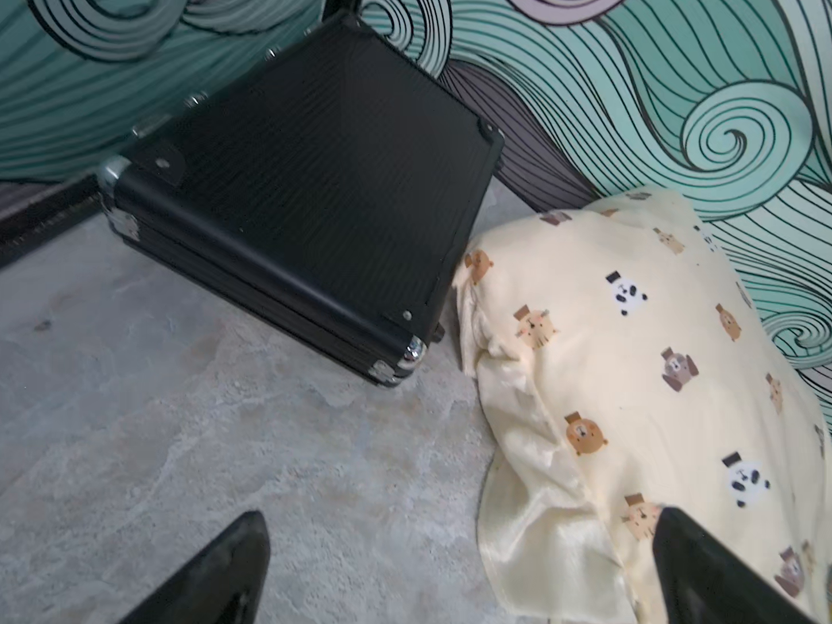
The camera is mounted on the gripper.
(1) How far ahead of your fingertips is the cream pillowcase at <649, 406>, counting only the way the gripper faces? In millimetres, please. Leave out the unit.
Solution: 150
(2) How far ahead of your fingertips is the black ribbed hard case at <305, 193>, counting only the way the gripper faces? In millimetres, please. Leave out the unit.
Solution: 198
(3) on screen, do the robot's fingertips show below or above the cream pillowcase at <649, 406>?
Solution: below
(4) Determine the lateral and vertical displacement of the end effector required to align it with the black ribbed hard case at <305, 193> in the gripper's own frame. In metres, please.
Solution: left 0.105; up 0.031
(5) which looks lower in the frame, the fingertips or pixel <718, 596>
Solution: pixel <718, 596>
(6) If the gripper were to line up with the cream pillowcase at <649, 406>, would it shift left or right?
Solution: right
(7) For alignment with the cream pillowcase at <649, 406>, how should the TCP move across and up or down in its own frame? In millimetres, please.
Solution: right 134; down 100
